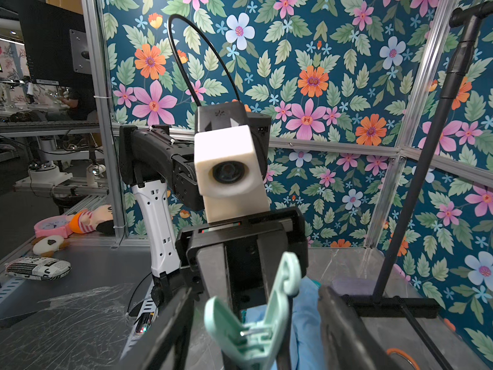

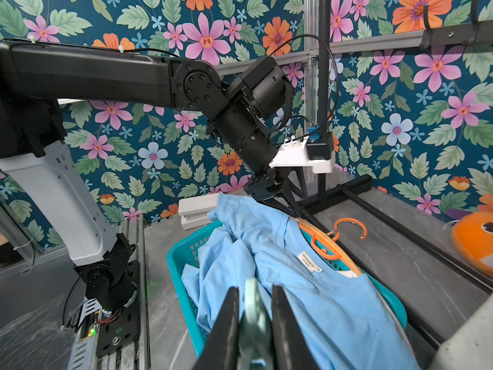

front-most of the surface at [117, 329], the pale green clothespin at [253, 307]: The pale green clothespin at [253, 307].
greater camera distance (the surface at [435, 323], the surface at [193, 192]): The surface at [193, 192].
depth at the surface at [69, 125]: 568 millimeters.
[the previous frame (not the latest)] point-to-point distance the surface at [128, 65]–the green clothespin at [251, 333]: 735 millimeters.
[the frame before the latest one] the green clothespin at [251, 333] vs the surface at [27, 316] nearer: The green clothespin at [251, 333].
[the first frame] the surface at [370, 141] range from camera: 754 millimeters.
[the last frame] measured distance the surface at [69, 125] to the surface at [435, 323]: 904 millimeters.
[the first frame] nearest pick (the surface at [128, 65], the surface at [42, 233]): The surface at [128, 65].
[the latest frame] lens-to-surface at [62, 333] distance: 440 millimeters.
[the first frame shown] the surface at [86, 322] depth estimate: 521 millimeters.
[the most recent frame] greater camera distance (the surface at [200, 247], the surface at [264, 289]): The surface at [200, 247].
